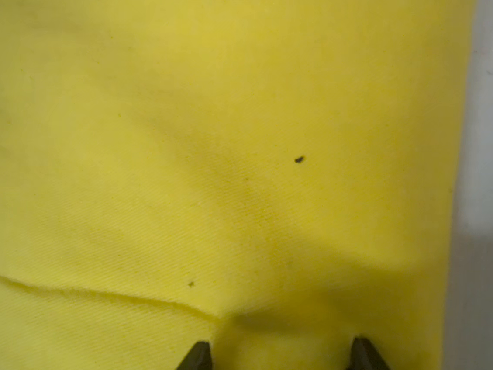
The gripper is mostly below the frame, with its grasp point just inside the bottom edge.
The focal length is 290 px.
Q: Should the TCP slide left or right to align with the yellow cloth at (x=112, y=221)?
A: left
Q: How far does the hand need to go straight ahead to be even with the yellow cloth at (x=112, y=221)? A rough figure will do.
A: 3 centimeters
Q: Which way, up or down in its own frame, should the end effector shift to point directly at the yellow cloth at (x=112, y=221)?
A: up
